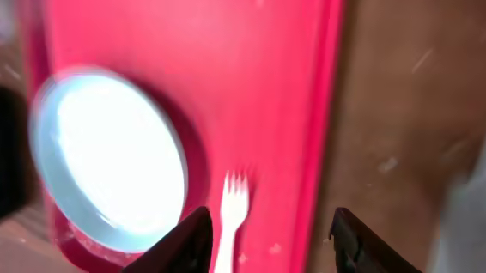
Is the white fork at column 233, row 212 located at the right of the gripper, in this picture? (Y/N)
N.
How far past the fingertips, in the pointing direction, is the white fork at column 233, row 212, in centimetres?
About 11.9 cm.
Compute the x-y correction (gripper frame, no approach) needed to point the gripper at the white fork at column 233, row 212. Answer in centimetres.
3.5 cm to the left, then 11.0 cm down.
